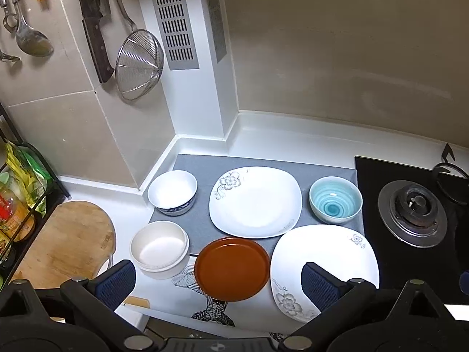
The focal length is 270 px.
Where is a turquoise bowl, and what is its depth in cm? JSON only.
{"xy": [335, 201], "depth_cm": 59.6}
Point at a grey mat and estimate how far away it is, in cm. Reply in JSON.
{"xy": [200, 164], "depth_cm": 73.3}
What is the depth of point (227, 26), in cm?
60.4
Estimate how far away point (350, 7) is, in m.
0.467
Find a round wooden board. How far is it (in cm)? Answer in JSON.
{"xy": [66, 240], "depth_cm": 61.8}
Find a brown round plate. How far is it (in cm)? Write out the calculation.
Pixel: (231, 268)
Edges: (194, 269), (270, 269)
Size in pixels = 270 − 194 = 76 px
Actual size ≈ 14.8 cm
Distance = focal length × actual size ÷ size in pixels = 270 × 14.8 ÷ 76 = 52.6 cm
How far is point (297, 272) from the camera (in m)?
0.499
